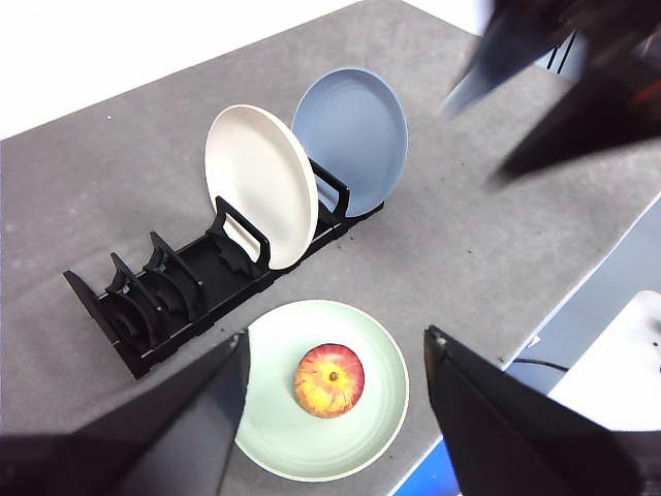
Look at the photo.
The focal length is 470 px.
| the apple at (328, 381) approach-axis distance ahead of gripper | 0.276 metres |
